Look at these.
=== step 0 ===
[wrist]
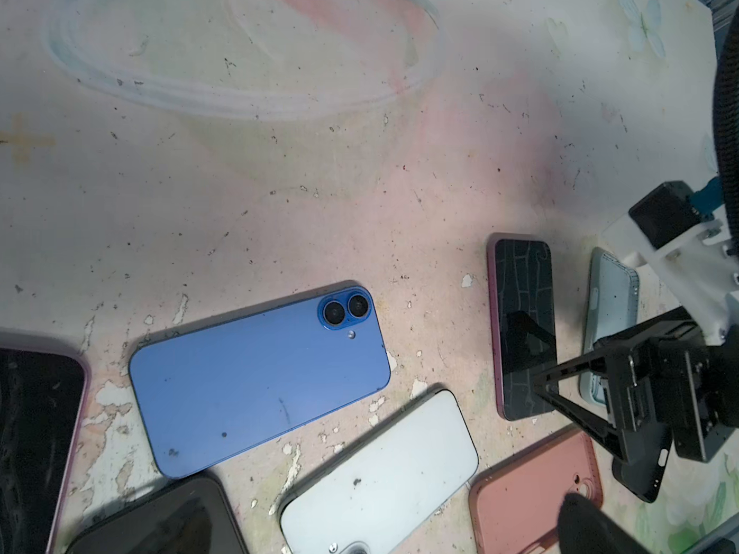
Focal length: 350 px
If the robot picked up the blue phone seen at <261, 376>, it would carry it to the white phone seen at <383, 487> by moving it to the right in the frame.
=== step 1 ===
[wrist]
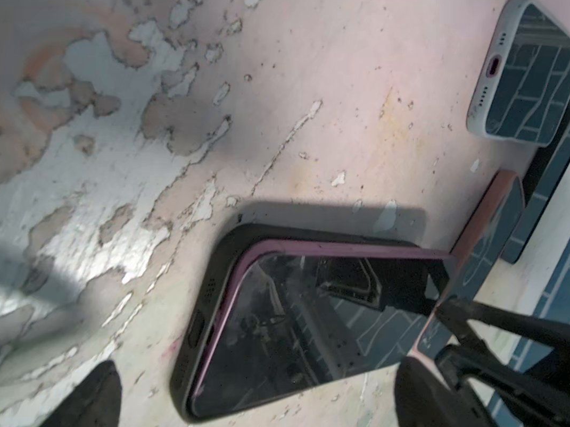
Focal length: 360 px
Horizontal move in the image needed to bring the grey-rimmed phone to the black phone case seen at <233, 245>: left.
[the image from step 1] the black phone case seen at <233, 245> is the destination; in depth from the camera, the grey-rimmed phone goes closer
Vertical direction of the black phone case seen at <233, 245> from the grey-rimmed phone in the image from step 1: down
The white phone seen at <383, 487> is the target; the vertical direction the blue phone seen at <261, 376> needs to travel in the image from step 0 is down.
